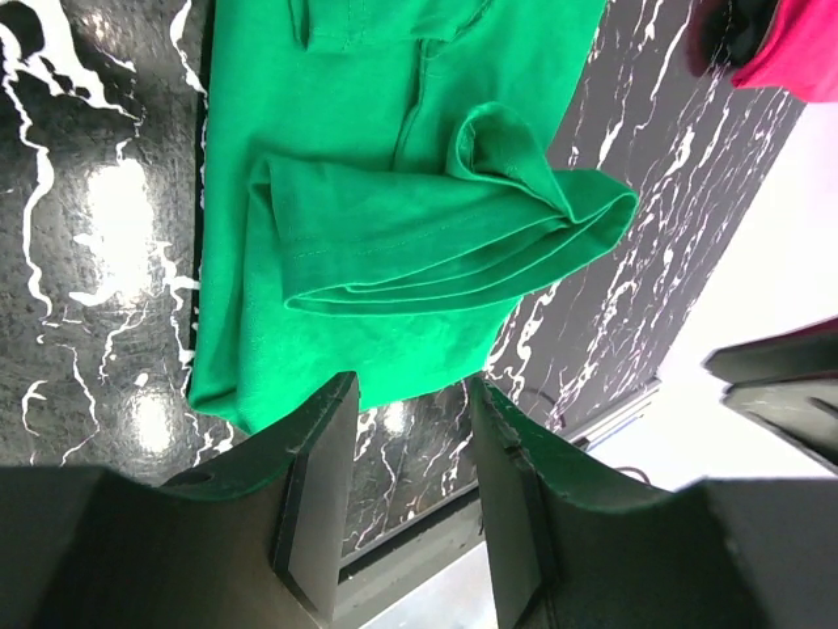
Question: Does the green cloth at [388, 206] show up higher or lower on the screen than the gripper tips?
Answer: higher

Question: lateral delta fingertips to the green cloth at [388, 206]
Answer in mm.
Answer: 13 left

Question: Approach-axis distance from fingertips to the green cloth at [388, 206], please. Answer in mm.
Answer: 95

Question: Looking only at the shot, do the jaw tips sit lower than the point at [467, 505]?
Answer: no

